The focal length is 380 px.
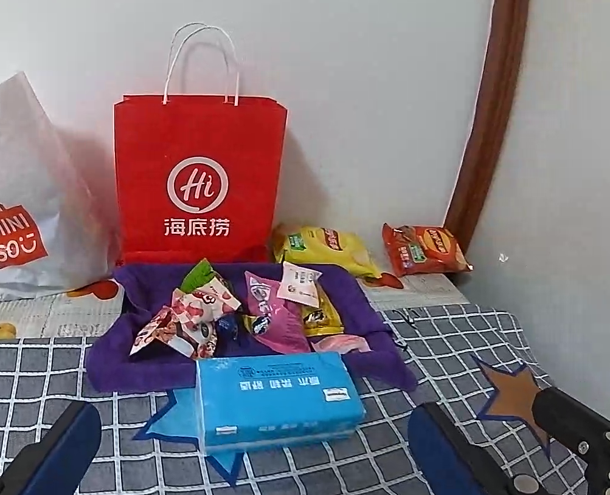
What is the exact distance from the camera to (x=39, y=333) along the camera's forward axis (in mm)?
392

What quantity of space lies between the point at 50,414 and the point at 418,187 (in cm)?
76.5

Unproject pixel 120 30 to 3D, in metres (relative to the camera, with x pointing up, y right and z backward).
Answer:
(0.340, -0.258, -0.444)

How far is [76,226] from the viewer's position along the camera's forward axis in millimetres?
442

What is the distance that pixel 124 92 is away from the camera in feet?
1.623

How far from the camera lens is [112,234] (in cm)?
54.2

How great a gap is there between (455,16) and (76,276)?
82.9cm

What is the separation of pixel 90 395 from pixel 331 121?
0.568m

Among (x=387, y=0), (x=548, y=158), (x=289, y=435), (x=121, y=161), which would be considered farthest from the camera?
(x=548, y=158)

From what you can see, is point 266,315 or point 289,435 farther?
point 266,315

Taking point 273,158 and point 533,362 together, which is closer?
point 273,158

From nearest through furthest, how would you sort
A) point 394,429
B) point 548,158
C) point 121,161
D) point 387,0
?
point 394,429, point 121,161, point 387,0, point 548,158

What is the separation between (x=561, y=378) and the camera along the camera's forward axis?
549 millimetres

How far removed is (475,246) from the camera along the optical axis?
80.9cm

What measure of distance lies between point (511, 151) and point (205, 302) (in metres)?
0.678

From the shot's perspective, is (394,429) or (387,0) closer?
(394,429)

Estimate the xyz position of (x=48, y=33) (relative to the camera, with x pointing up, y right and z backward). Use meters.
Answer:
(0.345, -0.363, -0.398)

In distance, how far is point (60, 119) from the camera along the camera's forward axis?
47.2 cm

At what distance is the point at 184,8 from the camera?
46.3 cm

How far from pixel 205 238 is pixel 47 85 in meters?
0.361

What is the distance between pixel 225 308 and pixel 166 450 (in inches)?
6.81

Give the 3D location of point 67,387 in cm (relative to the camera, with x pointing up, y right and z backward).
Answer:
(-15.0, -26.0, -32.9)

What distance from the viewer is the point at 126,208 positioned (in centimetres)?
48.3
